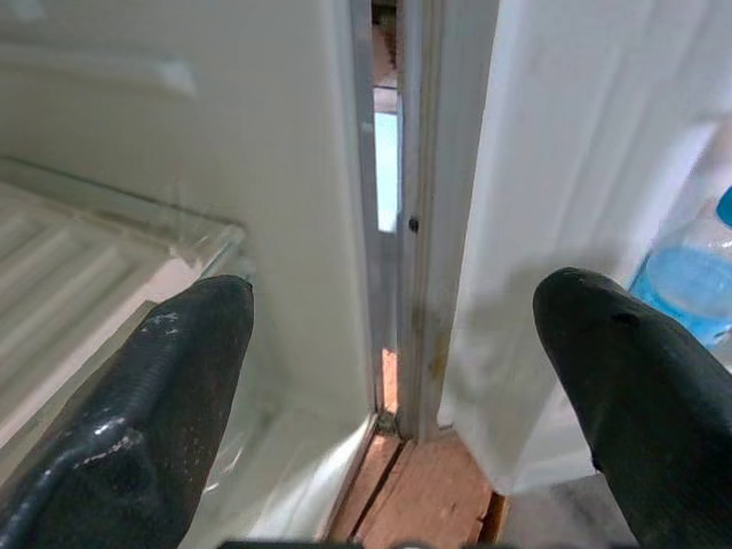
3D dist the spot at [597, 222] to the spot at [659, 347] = 0.21 m
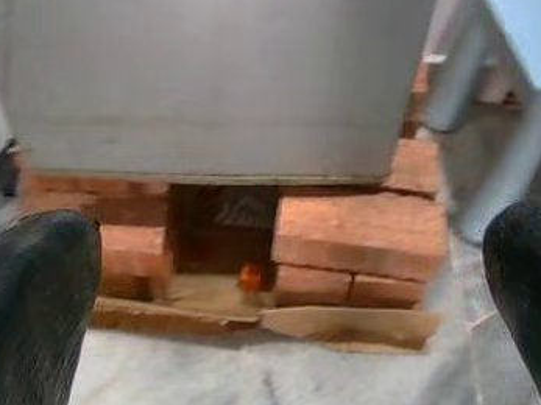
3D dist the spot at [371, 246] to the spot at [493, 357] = 0.27 m
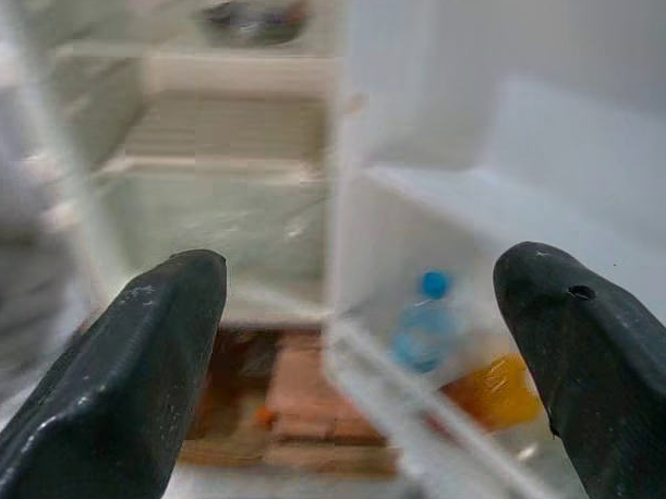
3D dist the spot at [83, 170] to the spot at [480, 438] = 0.63 m
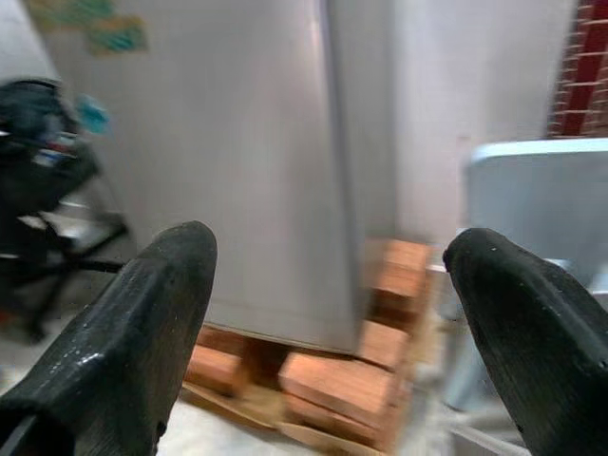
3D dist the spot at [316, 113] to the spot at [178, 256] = 0.42 m
